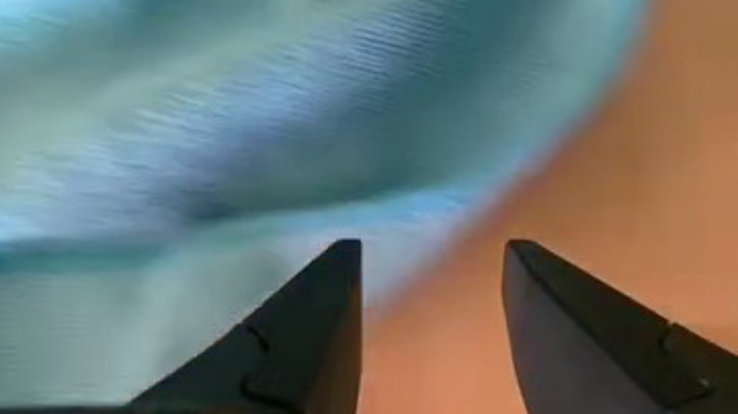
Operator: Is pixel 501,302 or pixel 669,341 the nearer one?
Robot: pixel 669,341
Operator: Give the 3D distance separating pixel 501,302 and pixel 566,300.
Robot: 3.1 inches
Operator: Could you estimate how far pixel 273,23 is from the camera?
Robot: 5.8 inches
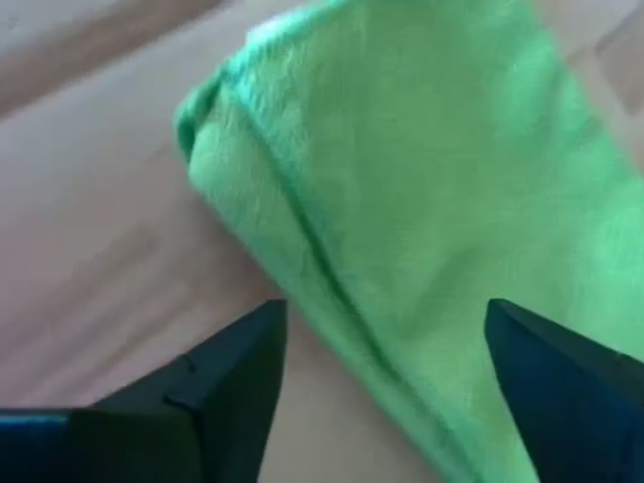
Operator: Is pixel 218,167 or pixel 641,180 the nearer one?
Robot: pixel 218,167
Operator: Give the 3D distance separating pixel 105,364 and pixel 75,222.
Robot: 1.7 inches
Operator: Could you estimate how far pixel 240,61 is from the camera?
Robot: 5.0 inches
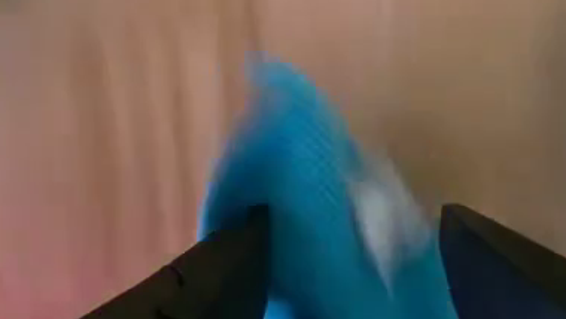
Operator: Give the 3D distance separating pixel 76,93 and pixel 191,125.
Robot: 1.2 inches
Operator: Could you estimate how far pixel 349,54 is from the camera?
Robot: 4.7 inches
